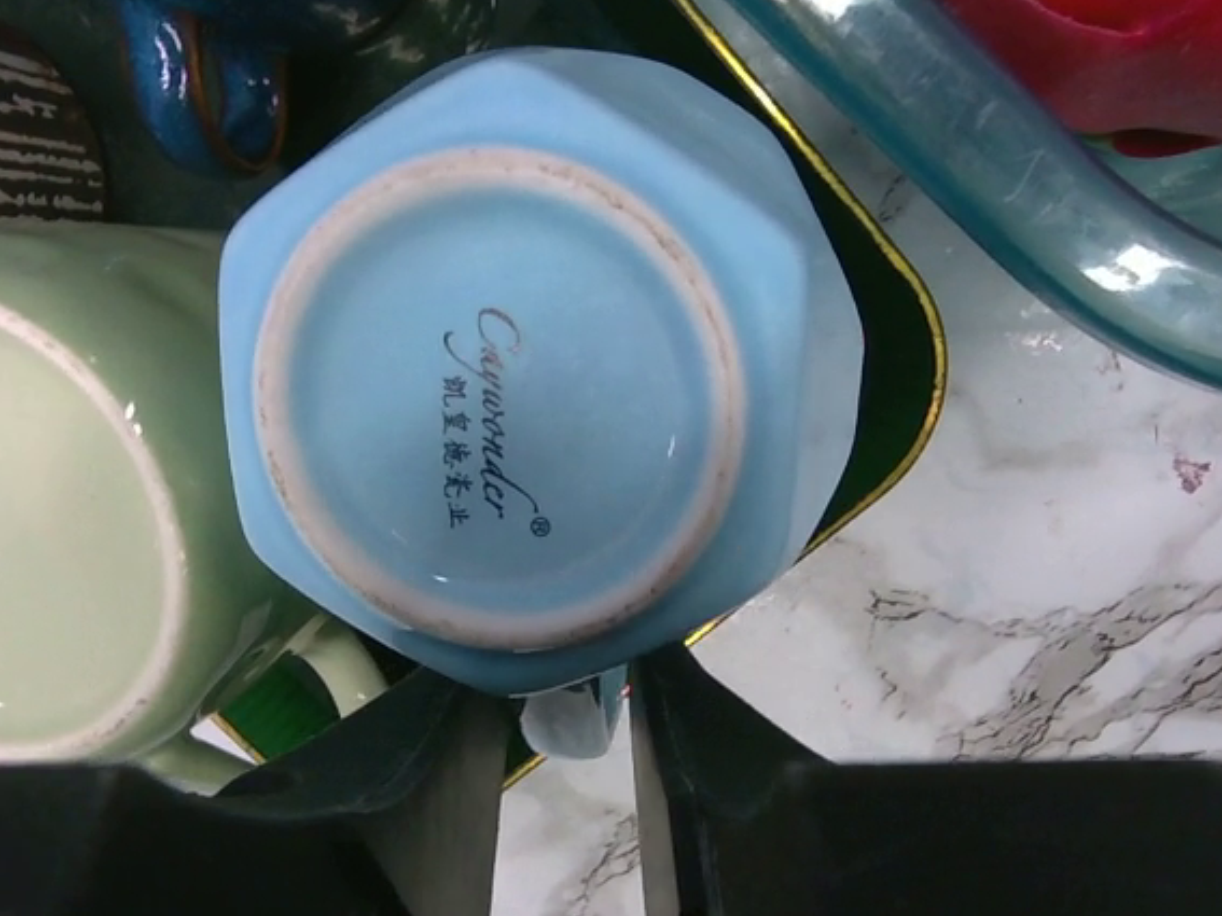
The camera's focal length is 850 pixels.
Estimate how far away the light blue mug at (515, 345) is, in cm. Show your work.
Actual size ≈ 5.8 cm
Opposite edges: (331, 146), (747, 596)
Size in the image = √((747 - 331)² + (596 - 146)²) = 613 px
Depth = focal length · actual size / size in the image = 850 · 5.8 / 613 = 8.0 cm
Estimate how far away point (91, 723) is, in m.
0.121
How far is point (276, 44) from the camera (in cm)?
15.7
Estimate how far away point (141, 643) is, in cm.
11.7
